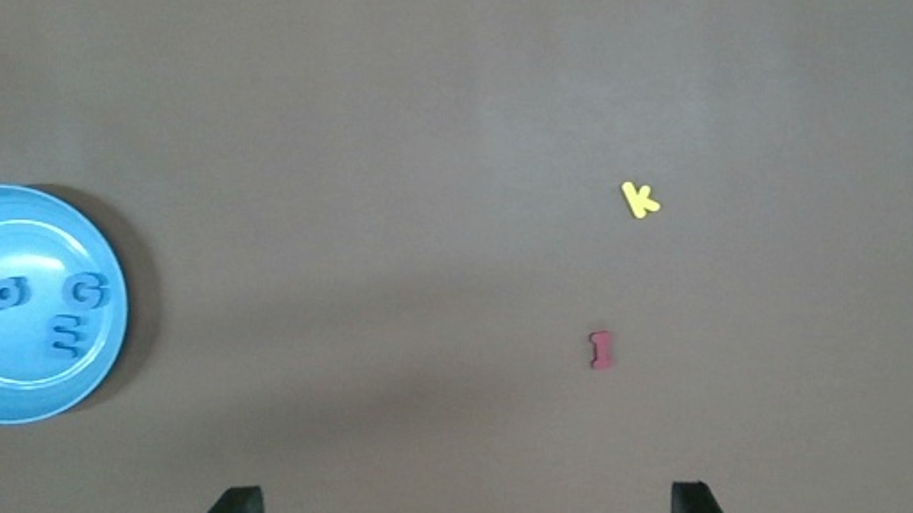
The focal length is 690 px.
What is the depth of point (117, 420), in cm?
59.6
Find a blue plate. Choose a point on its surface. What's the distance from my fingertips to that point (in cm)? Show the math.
Where the fingertips would meet: at (469, 494), depth ≈ 16.4 cm
Blue plate: at (33, 285), depth ≈ 58.3 cm
Forward = object depth - fingertip depth = 58.3 - 16.4 = 41.9 cm
Right of the fingertips ≈ -39.9 cm
Down from the fingertips ≈ -2.4 cm
Total distance = sqrt(forward^2 + right^2 + down^2) = sqrt(41.9^2 + (-39.9)^2 + (-2.4)^2) = 57.9 cm
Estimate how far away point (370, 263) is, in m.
0.60
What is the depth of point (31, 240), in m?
0.58
